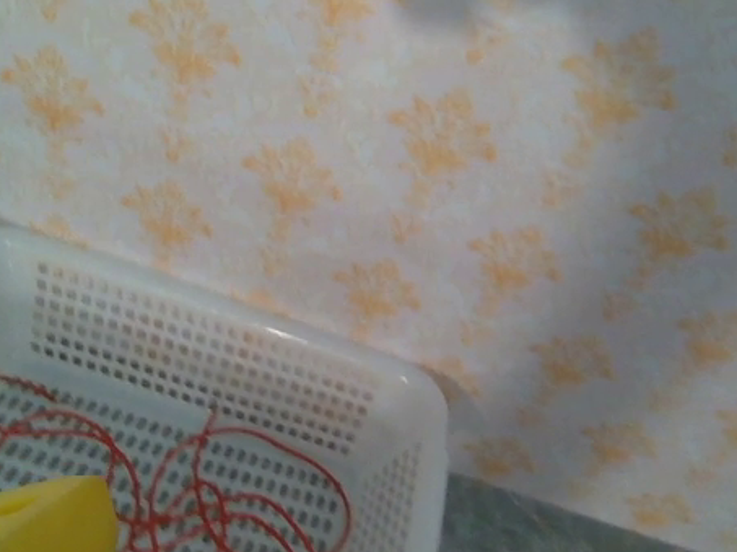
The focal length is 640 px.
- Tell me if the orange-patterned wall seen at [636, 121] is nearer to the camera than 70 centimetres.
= Yes.
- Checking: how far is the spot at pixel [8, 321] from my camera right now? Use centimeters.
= 46.8
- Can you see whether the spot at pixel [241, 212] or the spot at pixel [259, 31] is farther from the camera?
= spot at pixel [241, 212]
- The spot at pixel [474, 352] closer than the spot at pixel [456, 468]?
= Yes.
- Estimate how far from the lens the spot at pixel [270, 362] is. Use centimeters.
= 46.4
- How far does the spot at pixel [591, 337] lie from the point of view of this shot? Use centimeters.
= 41.1
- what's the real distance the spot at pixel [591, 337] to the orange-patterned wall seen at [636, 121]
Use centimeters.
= 15.5
